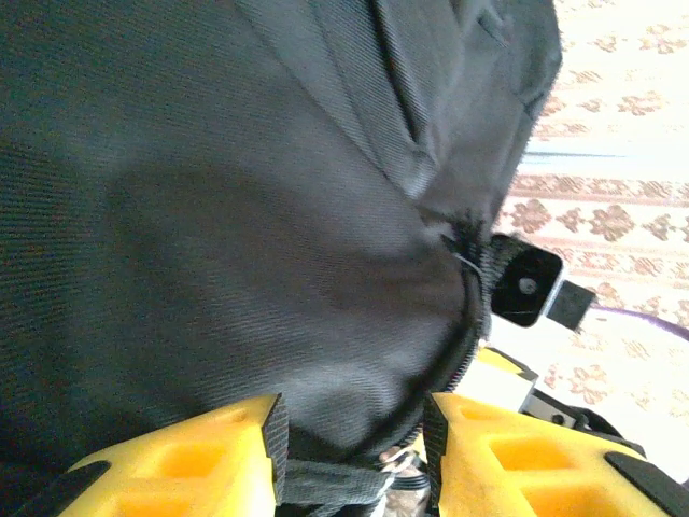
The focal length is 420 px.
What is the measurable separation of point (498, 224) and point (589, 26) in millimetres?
379

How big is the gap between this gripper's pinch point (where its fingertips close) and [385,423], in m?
0.033

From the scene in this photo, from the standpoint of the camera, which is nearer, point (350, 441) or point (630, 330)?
point (350, 441)

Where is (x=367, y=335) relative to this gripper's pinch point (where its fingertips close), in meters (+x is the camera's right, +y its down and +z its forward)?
(0.004, -0.012, 0.030)

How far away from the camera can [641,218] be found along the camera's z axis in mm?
718

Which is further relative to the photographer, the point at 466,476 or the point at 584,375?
the point at 584,375

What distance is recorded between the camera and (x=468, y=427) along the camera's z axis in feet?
0.240

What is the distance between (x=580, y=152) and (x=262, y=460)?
850mm

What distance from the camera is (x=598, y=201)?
0.750m

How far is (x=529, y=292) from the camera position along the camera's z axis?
0.217m

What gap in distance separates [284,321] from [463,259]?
99mm

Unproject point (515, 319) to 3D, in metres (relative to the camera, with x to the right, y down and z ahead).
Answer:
(0.087, 0.031, 0.218)

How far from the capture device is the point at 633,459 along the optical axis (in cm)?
6.3

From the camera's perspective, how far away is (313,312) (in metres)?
0.120

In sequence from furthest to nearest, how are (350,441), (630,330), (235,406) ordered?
(630,330)
(350,441)
(235,406)

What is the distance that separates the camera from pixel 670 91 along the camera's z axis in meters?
0.576

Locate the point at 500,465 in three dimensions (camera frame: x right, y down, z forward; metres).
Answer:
(0.023, 0.031, 0.063)

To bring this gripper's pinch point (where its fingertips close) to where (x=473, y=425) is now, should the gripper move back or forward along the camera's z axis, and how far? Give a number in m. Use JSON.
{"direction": "back", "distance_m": 0.020}

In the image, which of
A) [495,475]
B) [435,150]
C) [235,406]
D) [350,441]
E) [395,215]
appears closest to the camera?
[495,475]

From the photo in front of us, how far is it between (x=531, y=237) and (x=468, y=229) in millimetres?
648

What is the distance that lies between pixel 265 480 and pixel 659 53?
2.187 feet

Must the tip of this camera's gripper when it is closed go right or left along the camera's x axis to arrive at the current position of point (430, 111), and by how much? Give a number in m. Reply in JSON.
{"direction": "right", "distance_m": 0.032}

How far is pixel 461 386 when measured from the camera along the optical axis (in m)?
0.141

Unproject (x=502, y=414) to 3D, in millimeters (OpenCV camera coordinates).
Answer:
(29, 29, 78)

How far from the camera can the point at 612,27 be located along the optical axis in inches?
19.43

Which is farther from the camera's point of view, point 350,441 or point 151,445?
point 350,441

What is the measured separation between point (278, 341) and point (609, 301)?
756 mm
